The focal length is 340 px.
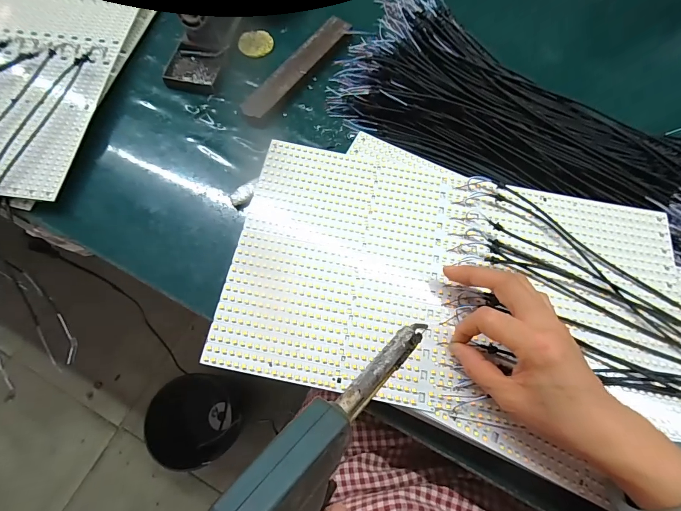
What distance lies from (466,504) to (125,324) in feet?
3.214

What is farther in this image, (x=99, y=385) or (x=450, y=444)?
(x=99, y=385)

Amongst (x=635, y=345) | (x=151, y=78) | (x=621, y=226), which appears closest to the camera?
(x=635, y=345)

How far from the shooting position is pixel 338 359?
0.297m

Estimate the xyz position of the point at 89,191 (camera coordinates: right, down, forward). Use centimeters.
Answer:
(-28.1, -7.2, 38.5)

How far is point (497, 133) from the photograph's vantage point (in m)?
0.401

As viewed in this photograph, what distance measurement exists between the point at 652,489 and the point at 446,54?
42.8cm

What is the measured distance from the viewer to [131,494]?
0.926 metres

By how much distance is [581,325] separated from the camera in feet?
1.030

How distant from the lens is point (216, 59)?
46.4 centimetres

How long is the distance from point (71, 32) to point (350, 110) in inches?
15.03

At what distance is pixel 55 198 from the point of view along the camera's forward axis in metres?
0.371

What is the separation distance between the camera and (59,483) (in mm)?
917

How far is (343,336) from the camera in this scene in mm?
304

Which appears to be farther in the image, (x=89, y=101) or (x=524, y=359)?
(x=89, y=101)

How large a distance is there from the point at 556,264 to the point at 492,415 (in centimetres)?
15.7

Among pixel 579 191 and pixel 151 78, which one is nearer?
pixel 579 191

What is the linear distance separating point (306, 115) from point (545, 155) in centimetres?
28.9

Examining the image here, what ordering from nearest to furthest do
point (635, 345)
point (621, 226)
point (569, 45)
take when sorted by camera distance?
point (635, 345)
point (621, 226)
point (569, 45)

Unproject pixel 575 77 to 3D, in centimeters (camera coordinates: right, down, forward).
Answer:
(76.8, -58.1, 112.3)

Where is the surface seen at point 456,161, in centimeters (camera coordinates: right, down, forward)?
(14.2, -11.5, 42.2)

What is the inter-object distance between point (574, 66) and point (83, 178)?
1373 millimetres

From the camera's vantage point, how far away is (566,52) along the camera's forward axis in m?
1.104
